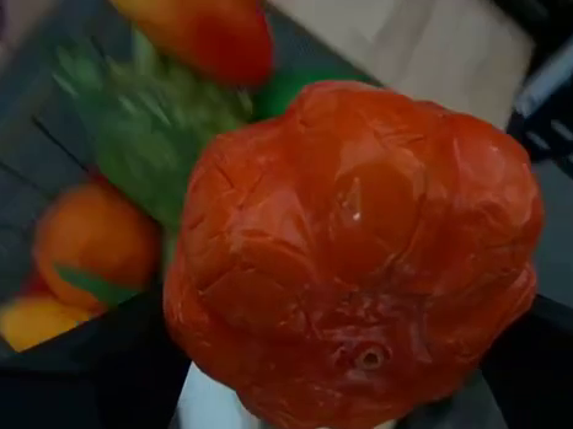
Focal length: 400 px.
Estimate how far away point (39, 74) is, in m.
0.315
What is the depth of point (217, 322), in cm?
7.2
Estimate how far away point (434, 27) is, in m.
0.465
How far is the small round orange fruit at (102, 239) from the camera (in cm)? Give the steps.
Real span ≈ 7.1 cm
Endpoints: (56, 295), (133, 204)
Apparent span = √((133 − 56)² + (295 − 204)²) = 119 px
Distance from the camera = focal length × real span ÷ apparent span = 400 × 7.1 ÷ 119 = 23.9 cm
